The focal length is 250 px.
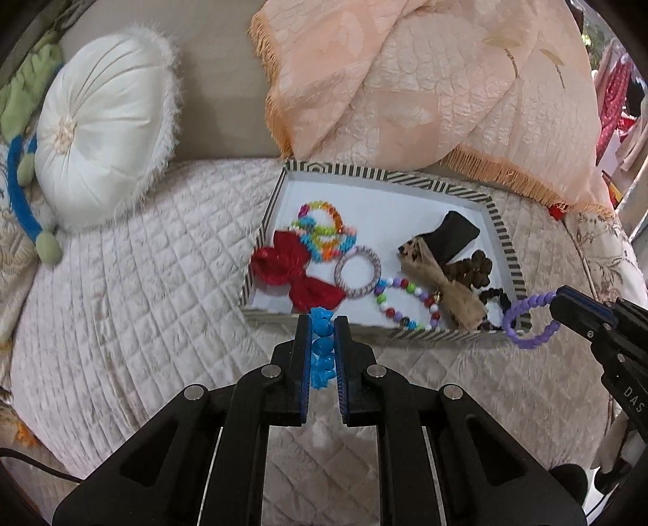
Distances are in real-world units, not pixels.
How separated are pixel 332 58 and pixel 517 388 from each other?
0.484m

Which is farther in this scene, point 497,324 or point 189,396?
point 497,324

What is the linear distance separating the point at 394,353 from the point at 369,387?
0.178 metres

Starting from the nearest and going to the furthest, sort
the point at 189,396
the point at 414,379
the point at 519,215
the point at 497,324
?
1. the point at 189,396
2. the point at 414,379
3. the point at 497,324
4. the point at 519,215

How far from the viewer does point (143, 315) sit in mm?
242

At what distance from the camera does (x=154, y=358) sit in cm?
21.6

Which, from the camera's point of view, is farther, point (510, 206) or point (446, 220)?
point (510, 206)

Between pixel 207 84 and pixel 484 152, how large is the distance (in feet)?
1.605

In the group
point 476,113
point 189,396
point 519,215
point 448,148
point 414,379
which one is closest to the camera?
point 189,396

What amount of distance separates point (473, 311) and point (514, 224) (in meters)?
0.264

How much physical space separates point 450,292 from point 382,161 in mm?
240

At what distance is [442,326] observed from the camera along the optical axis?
0.808 ft

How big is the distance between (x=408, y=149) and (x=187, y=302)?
38.1 centimetres

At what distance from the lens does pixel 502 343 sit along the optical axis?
0.772 ft

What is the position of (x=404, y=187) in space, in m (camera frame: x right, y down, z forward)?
(0.125, -0.116, 0.346)

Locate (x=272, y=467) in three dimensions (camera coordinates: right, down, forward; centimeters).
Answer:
(-4.3, 18.0, 16.6)

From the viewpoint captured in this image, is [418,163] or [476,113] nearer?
[476,113]

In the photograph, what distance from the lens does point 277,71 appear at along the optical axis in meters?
0.281

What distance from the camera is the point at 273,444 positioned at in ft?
0.590

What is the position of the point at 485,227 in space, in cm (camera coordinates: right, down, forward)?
(26.2, -6.0, 33.2)

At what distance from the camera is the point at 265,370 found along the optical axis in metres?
0.078

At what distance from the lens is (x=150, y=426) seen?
0.048 m

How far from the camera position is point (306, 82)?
273mm
